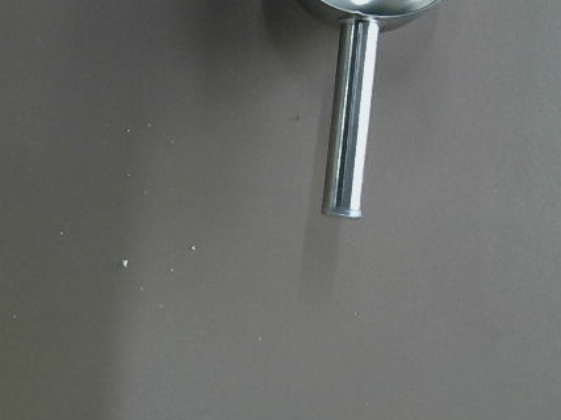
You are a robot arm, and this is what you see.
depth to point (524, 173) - 35 cm
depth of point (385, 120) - 34 cm
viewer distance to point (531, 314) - 35 cm
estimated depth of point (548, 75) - 34 cm
